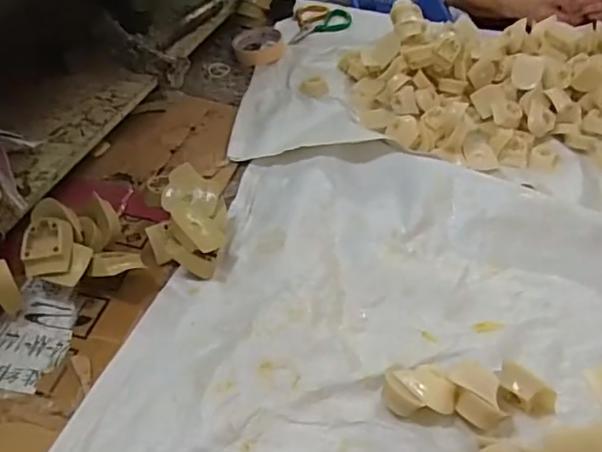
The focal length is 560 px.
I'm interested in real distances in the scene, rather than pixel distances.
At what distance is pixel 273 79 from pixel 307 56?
0.294ft

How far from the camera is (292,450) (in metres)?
0.43

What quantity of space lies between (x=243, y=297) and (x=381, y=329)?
0.13 metres

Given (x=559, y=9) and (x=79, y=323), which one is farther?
(x=559, y=9)

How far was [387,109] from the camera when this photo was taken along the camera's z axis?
2.658ft

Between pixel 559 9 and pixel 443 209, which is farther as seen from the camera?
pixel 559 9

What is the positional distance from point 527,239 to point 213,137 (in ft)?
1.31

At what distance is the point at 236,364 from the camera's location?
1.509 ft

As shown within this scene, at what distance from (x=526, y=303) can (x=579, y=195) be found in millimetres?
215

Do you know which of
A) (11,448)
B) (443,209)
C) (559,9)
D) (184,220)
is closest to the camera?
(11,448)

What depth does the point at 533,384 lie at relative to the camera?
1.453 ft

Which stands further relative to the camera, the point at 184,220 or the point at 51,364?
the point at 184,220

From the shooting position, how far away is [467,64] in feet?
2.65

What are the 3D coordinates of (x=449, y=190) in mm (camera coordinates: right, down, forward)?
(164, -39, 621)

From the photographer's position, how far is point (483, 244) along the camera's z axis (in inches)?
23.38

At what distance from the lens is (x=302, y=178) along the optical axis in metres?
0.67

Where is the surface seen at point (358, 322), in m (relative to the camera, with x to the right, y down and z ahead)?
(0.053, 0.088, 0.516)

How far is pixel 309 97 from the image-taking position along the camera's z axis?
0.83m

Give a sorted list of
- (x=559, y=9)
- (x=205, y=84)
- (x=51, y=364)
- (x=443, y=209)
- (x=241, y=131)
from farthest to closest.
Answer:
(x=559, y=9), (x=205, y=84), (x=241, y=131), (x=443, y=209), (x=51, y=364)

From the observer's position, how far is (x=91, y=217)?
1.779 feet

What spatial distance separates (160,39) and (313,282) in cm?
44.8

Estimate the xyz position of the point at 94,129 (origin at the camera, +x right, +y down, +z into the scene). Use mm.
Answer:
(-236, -110, 644)

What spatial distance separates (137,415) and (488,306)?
33.2cm
